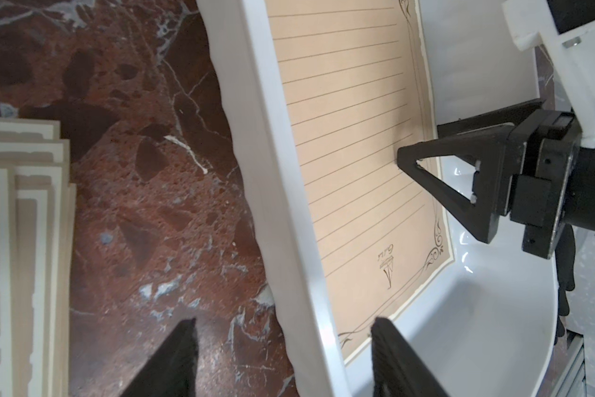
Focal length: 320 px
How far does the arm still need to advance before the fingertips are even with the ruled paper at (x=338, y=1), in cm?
Approx. 17.2 centimeters.
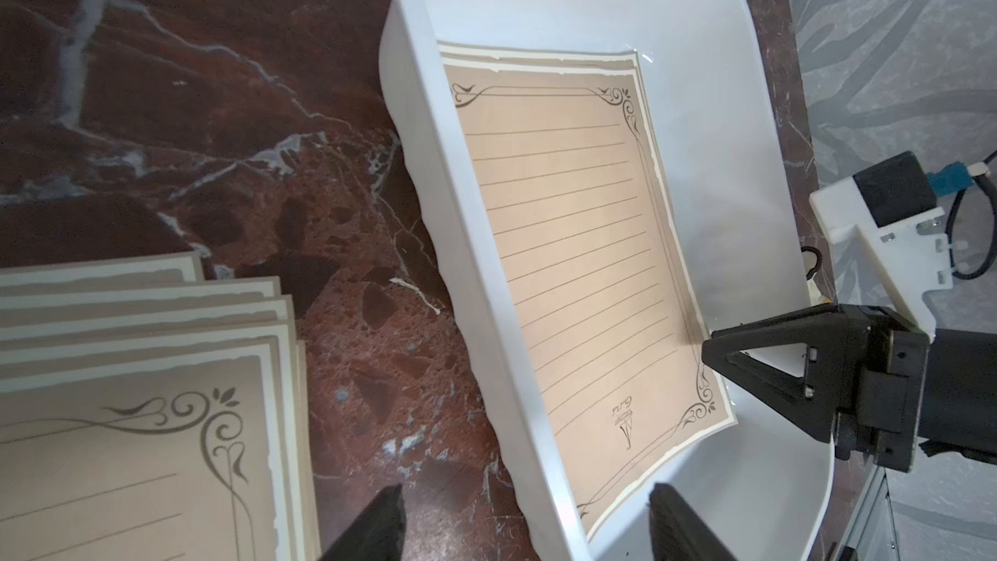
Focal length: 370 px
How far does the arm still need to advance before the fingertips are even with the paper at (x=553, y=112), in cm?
Approx. 18.2 centimeters.
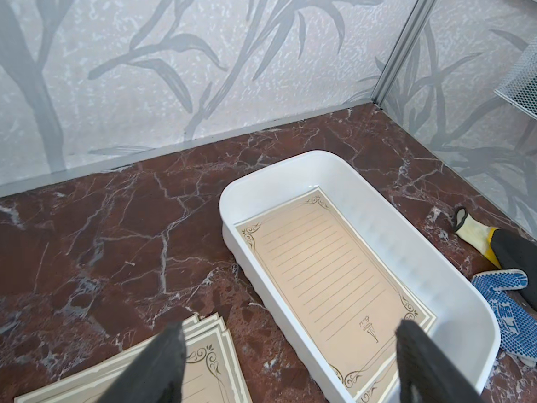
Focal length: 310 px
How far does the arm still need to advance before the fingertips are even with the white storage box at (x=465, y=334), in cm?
Approx. 20.7 centimeters.
